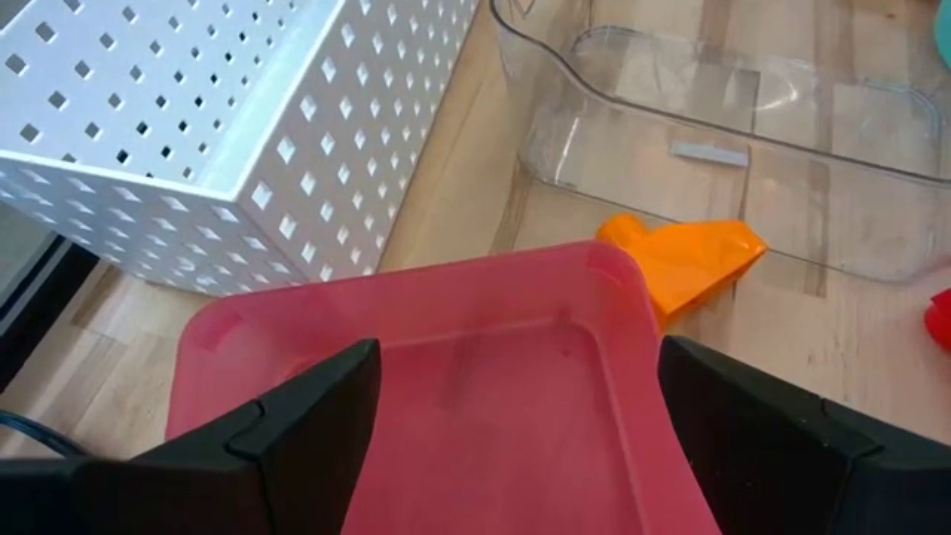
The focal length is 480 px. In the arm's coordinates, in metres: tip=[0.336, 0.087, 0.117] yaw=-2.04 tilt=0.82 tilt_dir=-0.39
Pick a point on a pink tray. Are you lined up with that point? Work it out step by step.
Pink tray: pixel (523, 445)
Where the gripper would land if it went straight down: (526, 438)
Error right in the image ≈ -0.001 m
Error up in the image ≈ -0.003 m
Image right, in the arm's axes = (cos(yaw), sin(yaw)) = (cos(-2.04), sin(-2.04)) = (-0.452, -0.892)
Image up, in the arm's axes = (-sin(yaw), cos(yaw)) = (0.892, -0.452)
Move = error right × image right + error up × image up = -0.001 × (-0.452, -0.892) + (-0.003) × (0.892, -0.452) = (-0.002, 0.002) m
Goal = tip + move = (0.336, 0.087) + (-0.002, 0.002) = (0.334, 0.089) m
Distance to move = √((-0.002)² + 0.002²) = 0.003 m
Lined up (within 0.02 m)? 0.003 < 0.02, so yes
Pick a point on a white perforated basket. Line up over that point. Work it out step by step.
White perforated basket: pixel (216, 125)
Where the gripper would land if it went straight down: (526, 438)
Error right in the image ≈ -0.195 m
Error up in the image ≈ 0.196 m
Image right, in the arm's axes = (cos(yaw), sin(yaw)) = (cos(-2.04), sin(-2.04)) = (-0.452, -0.892)
Image up, in the arm's axes = (-sin(yaw), cos(yaw)) = (0.892, -0.452)
Move = error right × image right + error up × image up = -0.195 × (-0.452, -0.892) + 0.196 × (0.892, -0.452) = (0.263, 0.085) m
Goal = tip + move = (0.336, 0.087) + (0.263, 0.085) = (0.599, 0.172) m
Distance to move = √(0.263² + 0.085²) = 0.276 m
Lined up before the move (within 0.02 m)? 0.276 ≥ 0.02, so no
